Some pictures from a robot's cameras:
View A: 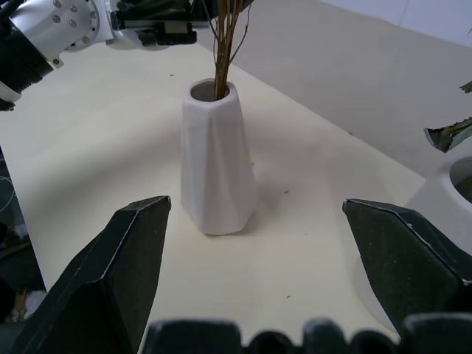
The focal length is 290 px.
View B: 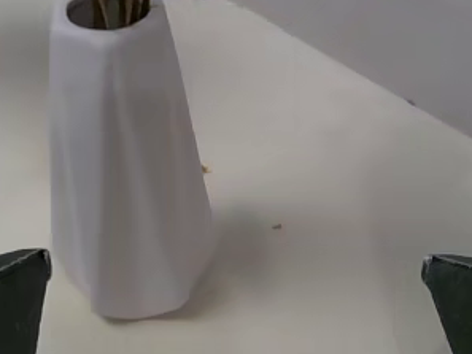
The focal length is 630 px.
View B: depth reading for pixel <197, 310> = 30.3 centimeters
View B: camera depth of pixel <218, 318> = 30.1 centimeters
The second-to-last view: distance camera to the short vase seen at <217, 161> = 23.5 centimeters
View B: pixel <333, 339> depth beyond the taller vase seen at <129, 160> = 6.0 centimeters
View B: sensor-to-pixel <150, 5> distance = 22.7 centimeters
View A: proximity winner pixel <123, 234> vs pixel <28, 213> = pixel <123, 234>
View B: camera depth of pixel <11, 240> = 32.6 centimeters
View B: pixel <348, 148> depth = 39.6 centimeters
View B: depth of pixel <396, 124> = 41.4 centimeters
